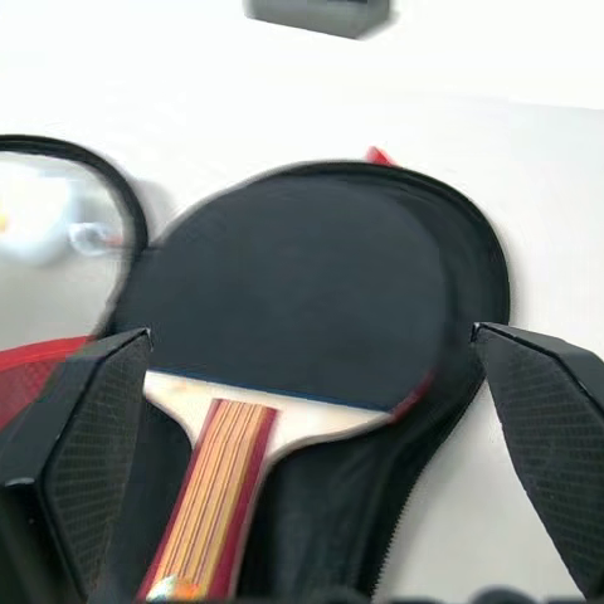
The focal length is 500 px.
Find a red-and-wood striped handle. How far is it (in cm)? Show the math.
Pixel: (195, 565)
Edges: (180, 493), (247, 519)
Span in pixels = sqrt((247 - 180)^2 + (519 - 493)^2) = 72 px
Actual span: about 2.5 cm
Distance = focal length * actual span / span in pixels = 500 * 2.5 / 72 = 17.4 cm
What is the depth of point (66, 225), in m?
0.294
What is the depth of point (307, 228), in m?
0.276
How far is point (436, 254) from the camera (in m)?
0.250
